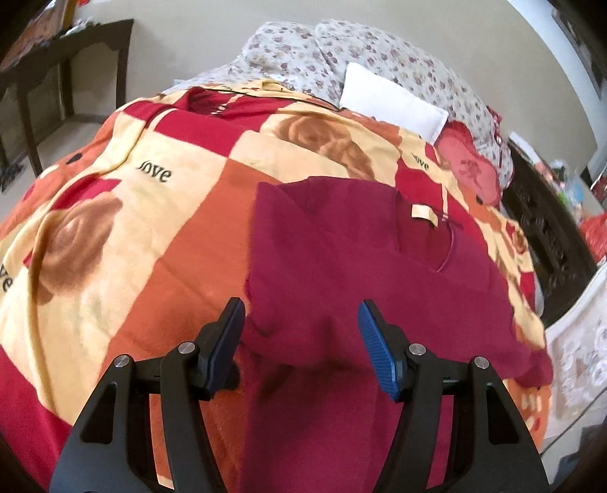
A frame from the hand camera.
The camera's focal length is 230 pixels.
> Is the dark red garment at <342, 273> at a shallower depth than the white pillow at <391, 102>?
Yes
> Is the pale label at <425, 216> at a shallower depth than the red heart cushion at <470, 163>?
Yes
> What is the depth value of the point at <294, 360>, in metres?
About 0.159 m
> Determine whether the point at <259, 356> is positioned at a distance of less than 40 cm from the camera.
Yes
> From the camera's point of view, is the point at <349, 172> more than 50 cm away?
No
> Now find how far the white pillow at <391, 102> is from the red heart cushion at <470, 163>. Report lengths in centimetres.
About 39.6 cm
